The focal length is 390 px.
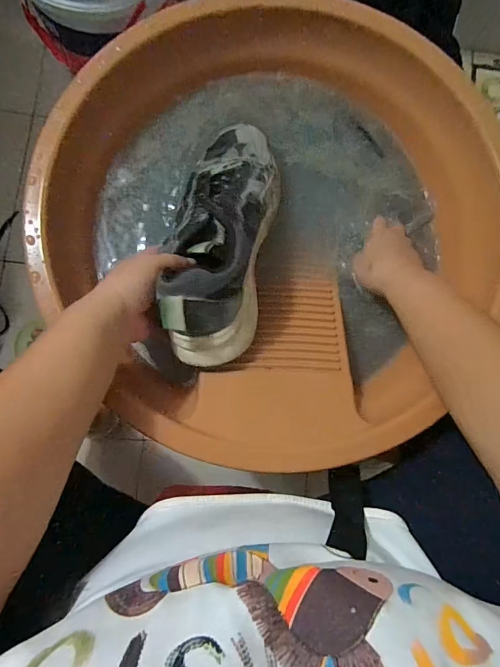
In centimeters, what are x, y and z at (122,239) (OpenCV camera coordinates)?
(-14.5, -10.7, 44.0)

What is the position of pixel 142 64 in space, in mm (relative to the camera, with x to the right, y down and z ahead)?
(-118, -295, 425)

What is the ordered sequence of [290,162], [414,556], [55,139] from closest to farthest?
[414,556] < [55,139] < [290,162]

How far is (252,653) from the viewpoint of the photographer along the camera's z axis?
0.554ft

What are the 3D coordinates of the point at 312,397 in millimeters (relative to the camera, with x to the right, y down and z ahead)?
(64, 65, 395)

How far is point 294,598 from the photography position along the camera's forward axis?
0.622 feet

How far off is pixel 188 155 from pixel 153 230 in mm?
99

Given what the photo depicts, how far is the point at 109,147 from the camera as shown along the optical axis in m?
0.439

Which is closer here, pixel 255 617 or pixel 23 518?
pixel 255 617

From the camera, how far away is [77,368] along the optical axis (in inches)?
11.45

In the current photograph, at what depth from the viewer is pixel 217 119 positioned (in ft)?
1.522

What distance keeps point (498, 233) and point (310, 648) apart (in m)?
0.410

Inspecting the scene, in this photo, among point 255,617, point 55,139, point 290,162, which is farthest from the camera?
point 290,162

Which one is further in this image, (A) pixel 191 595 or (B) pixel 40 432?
(B) pixel 40 432

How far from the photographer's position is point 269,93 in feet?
1.573

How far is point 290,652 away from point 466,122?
48.8cm

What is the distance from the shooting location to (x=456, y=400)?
0.319m

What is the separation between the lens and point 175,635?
17.0cm

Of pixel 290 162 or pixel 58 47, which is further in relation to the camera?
pixel 58 47

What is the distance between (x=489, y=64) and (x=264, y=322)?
3.045 feet

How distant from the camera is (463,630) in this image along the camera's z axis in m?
0.176

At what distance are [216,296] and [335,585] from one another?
22.6cm

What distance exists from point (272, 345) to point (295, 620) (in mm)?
267
